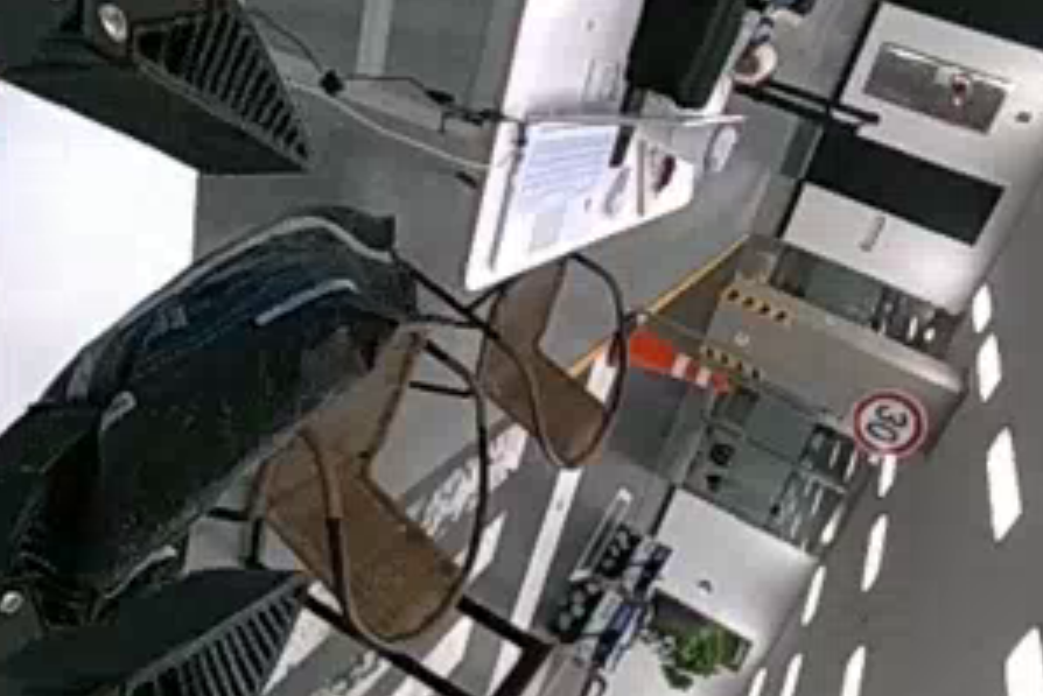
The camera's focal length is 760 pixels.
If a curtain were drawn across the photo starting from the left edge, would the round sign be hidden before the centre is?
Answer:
no
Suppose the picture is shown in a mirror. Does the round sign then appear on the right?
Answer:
no
